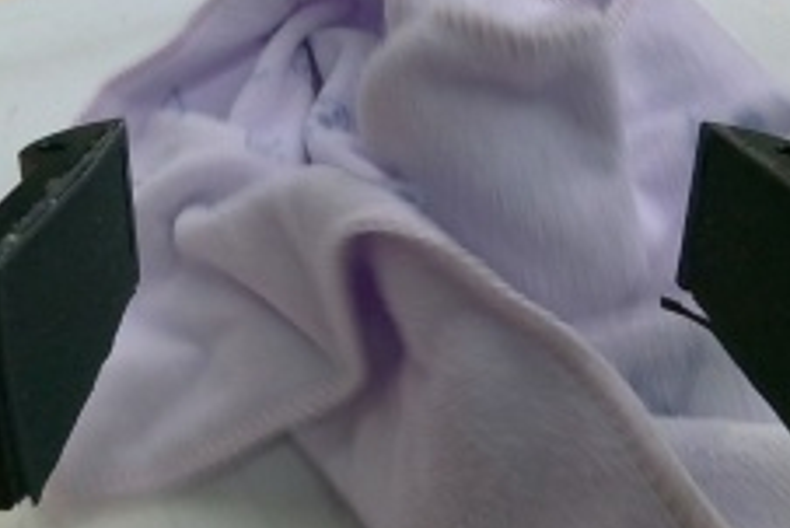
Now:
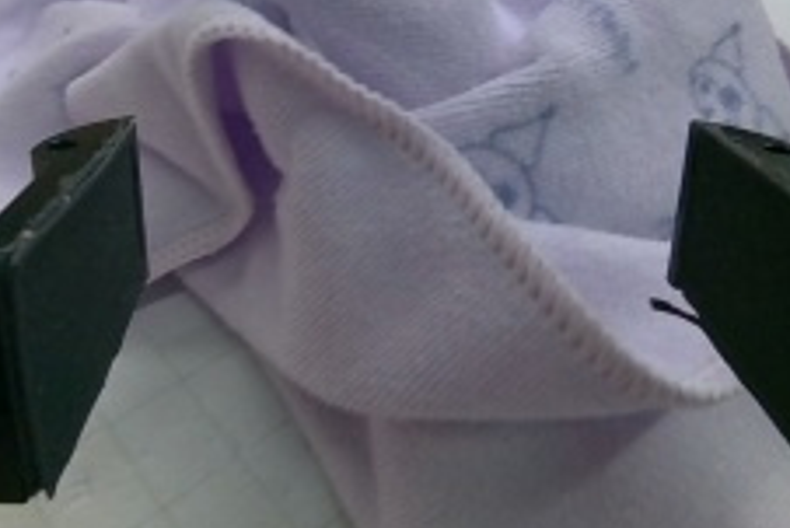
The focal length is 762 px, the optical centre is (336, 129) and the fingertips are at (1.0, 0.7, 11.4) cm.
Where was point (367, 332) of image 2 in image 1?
out of view
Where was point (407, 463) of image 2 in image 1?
out of view
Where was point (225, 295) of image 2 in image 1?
[335, 459]
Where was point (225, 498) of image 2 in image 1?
out of view
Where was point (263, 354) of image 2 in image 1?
out of view
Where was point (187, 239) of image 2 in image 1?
[295, 396]
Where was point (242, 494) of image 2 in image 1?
out of view
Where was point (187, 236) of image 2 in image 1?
[295, 393]
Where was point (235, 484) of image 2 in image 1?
out of view
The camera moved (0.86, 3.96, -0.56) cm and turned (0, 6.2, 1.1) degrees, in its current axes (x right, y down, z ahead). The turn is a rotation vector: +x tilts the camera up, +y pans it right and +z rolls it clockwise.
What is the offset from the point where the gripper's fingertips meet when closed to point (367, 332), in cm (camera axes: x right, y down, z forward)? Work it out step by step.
Same point in image 1: out of view, so can't triangulate
Depth by eye: about 12.6 cm
Right of the camera = (x - centre x) * depth / focal length = (367 - 336) * 12.6 / 762 = 0.5 cm
Down from the camera = (y - centre y) * depth / focal length = (332 - 129) * 12.6 / 762 = 3.4 cm
Offset = (right, down, depth) - fingertips = (0.5, 3.4, 12.6) - (1.0, 0.7, 11.4) = (-0.5, 2.7, 1.2) cm
If I closed now, would that point be between the fingertips? no
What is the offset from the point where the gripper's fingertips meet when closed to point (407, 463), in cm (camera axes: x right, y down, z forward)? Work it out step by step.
Same point in image 1: out of view, so can't triangulate
Depth by eye: about 14.9 cm
Right of the camera = (x - centre x) * depth / focal length = (407 - 336) * 14.9 / 762 = 1.4 cm
Down from the camera = (y - centre y) * depth / focal length = (463 - 129) * 14.9 / 762 = 6.5 cm
Offset = (right, down, depth) - fingertips = (1.4, 6.5, 14.9) - (1.0, 0.7, 11.4) = (0.4, 5.8, 3.5) cm
If I closed now, would that point be between the fingertips? no
